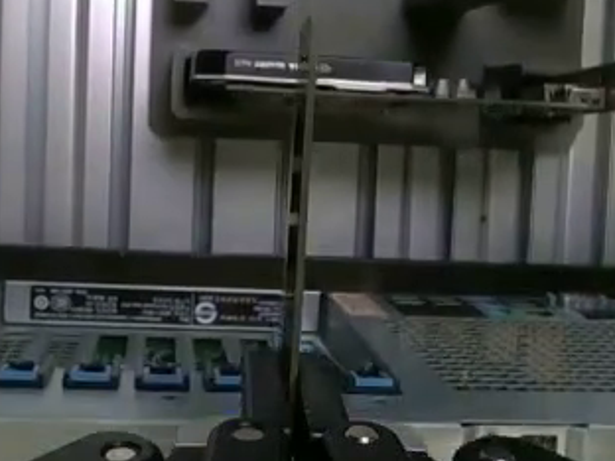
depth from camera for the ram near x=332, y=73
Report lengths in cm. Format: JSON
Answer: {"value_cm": 28.8}
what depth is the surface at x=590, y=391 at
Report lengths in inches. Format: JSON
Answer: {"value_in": 10.0}
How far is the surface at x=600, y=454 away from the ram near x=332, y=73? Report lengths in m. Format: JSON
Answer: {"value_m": 0.151}
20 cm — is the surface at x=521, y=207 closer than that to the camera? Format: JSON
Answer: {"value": false}
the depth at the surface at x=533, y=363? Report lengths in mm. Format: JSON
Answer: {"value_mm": 280}
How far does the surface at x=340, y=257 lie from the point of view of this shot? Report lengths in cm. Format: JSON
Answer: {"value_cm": 37.5}
